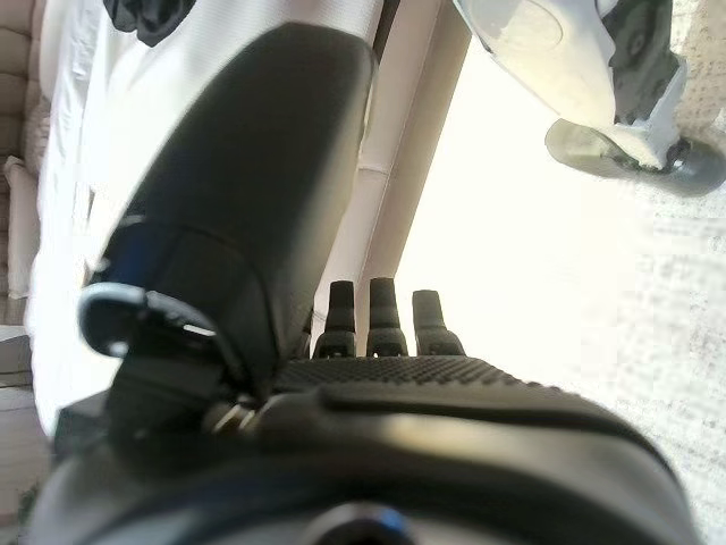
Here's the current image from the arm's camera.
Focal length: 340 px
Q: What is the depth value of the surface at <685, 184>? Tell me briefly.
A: About 38.6 cm from the camera.
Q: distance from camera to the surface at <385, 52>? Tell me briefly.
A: 44.6 cm or so.
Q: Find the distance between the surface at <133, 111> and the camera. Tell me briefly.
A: Maybe 52.6 cm.
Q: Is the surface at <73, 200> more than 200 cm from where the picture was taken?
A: No
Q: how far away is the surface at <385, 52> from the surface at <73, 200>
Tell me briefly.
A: Best guess: 104.2 cm.
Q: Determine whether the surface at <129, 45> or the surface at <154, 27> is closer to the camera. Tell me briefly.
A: The surface at <154, 27>, by the look of it.
